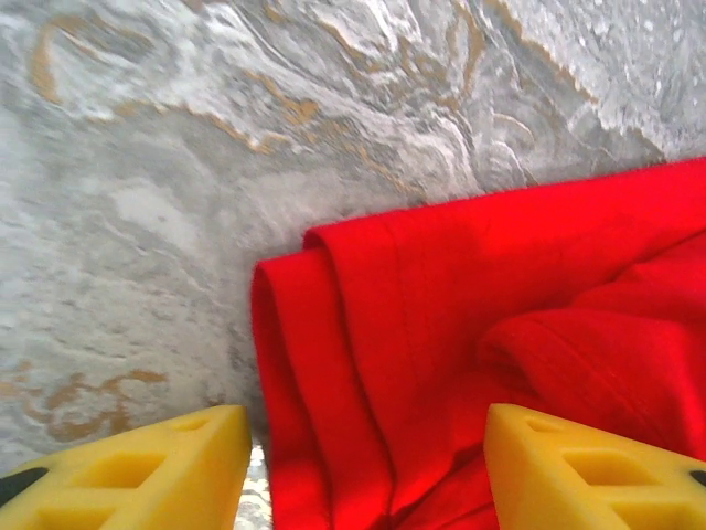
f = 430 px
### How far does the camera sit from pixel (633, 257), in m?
about 0.125m

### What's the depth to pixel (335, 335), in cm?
about 9.2cm

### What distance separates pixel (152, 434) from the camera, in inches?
about 3.0in

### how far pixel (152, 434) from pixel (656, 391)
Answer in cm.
about 10.0cm

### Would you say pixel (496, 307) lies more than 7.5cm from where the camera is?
yes

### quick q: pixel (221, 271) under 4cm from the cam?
no

